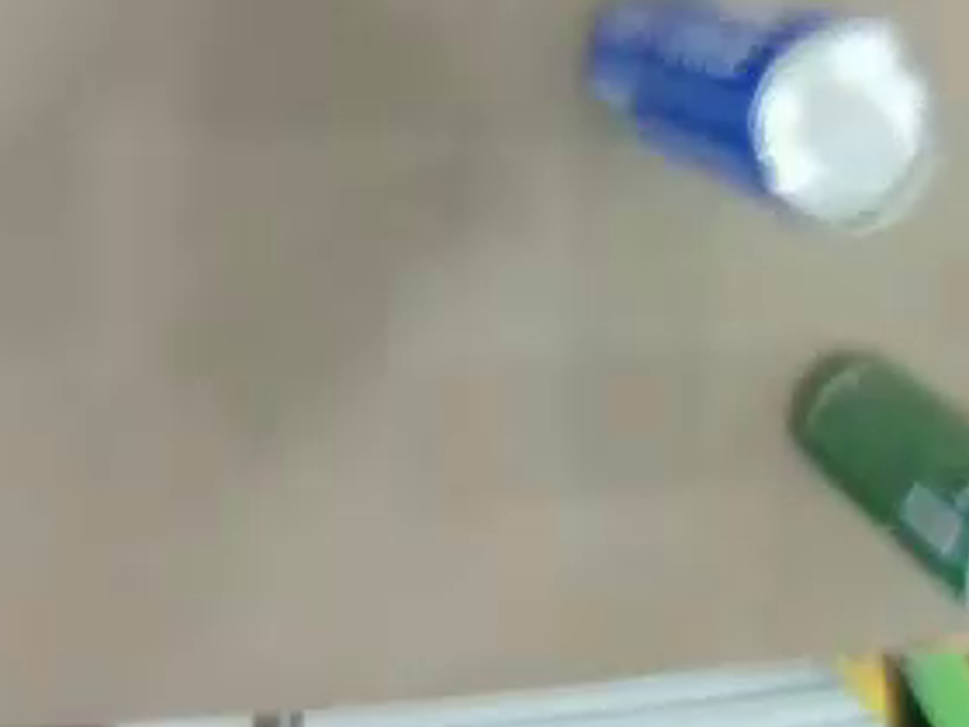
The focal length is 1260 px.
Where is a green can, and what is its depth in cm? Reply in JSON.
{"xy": [949, 493], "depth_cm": 38.2}
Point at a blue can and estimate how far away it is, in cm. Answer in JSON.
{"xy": [759, 112], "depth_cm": 28.9}
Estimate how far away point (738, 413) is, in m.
0.47
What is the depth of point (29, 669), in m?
0.43
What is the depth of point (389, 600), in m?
0.46
